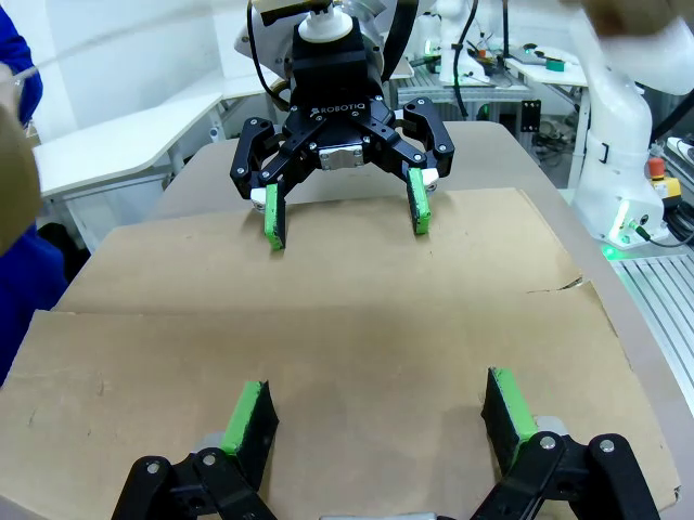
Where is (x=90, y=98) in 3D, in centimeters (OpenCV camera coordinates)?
(-113.3, -74.2, 136.7)

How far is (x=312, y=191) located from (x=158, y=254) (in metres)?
0.293

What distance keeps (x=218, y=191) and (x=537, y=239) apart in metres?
0.462

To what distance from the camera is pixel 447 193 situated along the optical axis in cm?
28.2

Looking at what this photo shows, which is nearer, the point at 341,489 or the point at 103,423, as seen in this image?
the point at 341,489

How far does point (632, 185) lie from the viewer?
1.704ft

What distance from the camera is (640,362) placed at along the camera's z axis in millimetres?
259

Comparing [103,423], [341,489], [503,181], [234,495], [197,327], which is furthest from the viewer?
[503,181]

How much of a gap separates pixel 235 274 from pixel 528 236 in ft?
0.607

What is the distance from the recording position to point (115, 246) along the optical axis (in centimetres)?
28.0

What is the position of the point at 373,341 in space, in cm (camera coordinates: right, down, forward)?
(1.2, 3.5, 18.0)

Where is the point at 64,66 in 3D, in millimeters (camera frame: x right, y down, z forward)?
(-1155, -816, 1161)

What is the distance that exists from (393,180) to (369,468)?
443 mm

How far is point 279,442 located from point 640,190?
0.677 metres

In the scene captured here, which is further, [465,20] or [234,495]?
[465,20]

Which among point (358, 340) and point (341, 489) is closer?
point (341, 489)

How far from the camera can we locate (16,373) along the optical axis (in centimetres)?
17.0

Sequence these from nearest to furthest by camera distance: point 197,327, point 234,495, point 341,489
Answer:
1. point 234,495
2. point 341,489
3. point 197,327

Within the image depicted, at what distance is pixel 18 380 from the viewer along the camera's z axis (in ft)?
0.547

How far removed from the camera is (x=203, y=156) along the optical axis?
0.688 meters

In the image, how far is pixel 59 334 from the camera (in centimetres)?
19.9

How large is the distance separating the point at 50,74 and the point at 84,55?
0.611ft

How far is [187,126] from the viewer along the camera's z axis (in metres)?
0.889
